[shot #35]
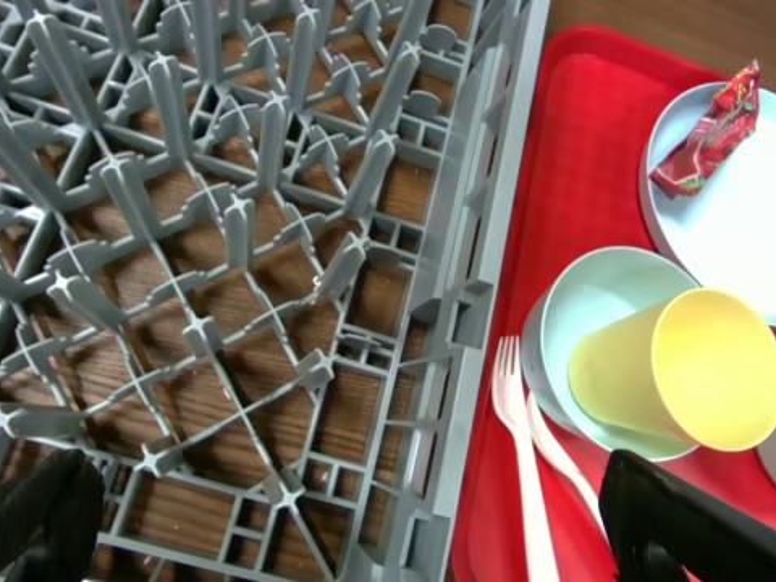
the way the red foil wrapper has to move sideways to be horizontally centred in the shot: left.
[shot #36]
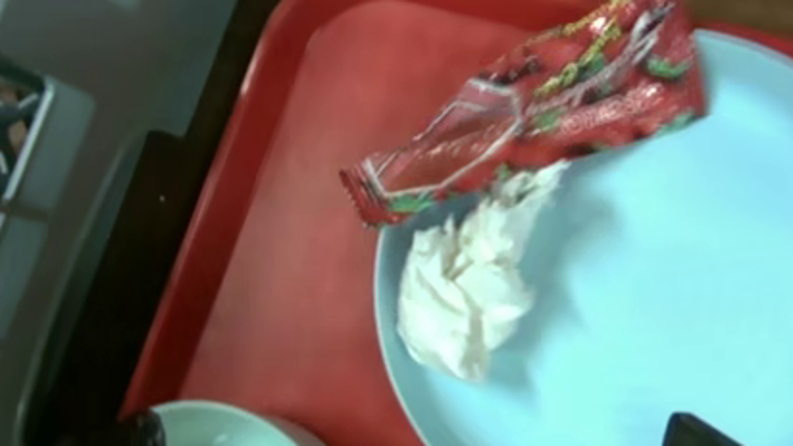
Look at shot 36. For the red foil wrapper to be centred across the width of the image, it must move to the left.
